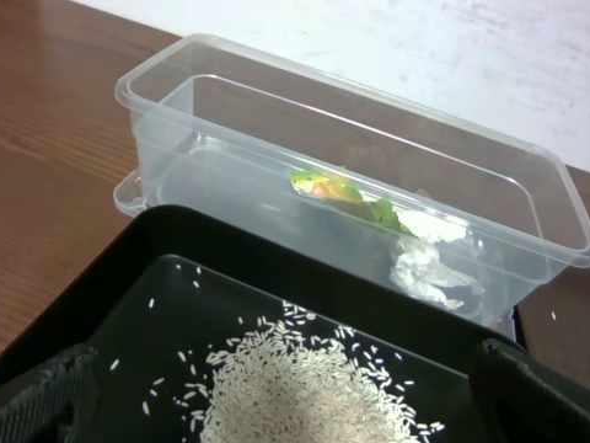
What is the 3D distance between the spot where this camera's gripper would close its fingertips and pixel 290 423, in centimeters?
15.0

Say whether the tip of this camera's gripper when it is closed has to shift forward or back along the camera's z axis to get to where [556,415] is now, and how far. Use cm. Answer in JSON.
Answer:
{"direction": "back", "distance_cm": 2.9}

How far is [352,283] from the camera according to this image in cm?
26.5

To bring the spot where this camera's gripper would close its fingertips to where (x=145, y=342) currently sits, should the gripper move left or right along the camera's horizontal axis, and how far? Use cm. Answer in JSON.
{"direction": "left", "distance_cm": 8.6}

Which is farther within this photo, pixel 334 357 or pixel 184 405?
pixel 334 357

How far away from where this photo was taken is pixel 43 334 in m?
0.196

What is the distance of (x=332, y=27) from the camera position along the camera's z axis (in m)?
0.543

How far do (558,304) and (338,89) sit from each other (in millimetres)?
268

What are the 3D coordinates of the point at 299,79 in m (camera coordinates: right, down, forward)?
(0.003, -0.122, 0.344)

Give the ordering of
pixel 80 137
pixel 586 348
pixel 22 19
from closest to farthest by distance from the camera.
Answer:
pixel 586 348
pixel 80 137
pixel 22 19

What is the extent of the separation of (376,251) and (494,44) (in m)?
0.397

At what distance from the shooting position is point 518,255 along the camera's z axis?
24.4 centimetres

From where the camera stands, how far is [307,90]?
0.348 m

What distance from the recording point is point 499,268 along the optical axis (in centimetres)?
25.6

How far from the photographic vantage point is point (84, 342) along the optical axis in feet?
0.743

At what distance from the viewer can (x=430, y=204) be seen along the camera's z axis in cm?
23.9

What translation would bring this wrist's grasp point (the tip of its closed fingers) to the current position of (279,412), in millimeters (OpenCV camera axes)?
(-5, 75, 130)

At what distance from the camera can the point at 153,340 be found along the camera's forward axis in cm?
23.8

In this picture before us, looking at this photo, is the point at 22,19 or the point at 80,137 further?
the point at 22,19

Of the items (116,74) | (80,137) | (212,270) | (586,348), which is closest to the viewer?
(212,270)

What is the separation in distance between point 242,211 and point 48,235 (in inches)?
5.50

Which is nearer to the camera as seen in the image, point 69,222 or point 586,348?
point 69,222

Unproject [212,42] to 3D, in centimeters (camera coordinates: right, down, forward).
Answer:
(-7.1, -15.2, 33.5)

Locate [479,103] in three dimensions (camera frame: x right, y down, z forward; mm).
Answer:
(257, -164, 562)

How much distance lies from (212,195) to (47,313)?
129 mm

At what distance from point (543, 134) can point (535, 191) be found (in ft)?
1.023

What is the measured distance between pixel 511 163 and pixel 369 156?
118mm
